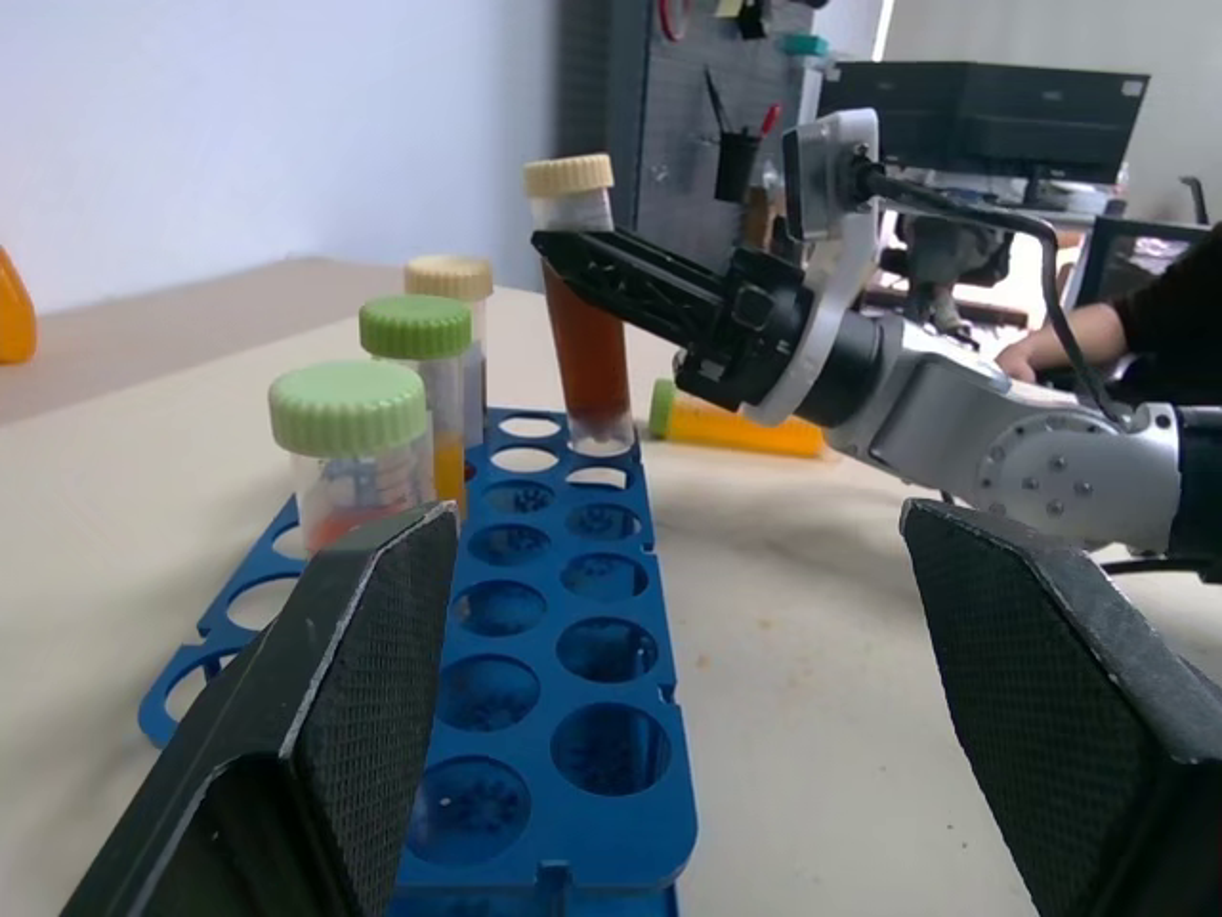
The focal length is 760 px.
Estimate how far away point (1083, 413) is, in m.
0.27
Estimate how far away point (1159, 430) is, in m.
0.27
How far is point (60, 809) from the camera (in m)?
0.20
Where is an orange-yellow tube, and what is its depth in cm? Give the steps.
Pixel: (680, 419)
Edge pixels: (652, 405), (818, 456)
Apparent span = sqrt((818 - 652)**2 + (456 - 405)**2) = 174 px
Real span ~ 10.0 cm
Depth = focal length * real span / apparent span = 760 * 10.0 / 174 = 43.7 cm
